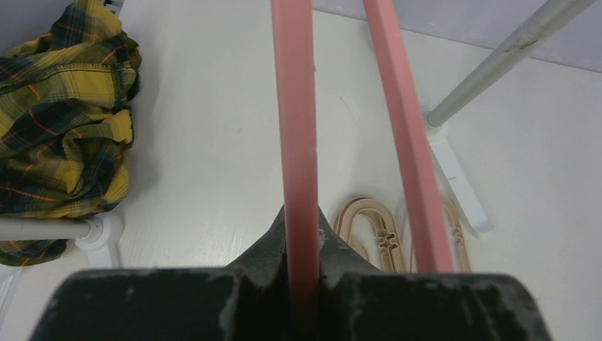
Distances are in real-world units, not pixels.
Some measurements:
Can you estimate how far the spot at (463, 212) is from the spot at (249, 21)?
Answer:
45.3 centimeters
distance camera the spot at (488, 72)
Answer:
29.9 centimeters
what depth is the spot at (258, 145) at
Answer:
47.3 centimeters
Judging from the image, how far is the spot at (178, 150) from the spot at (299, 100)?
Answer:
44.3 centimeters
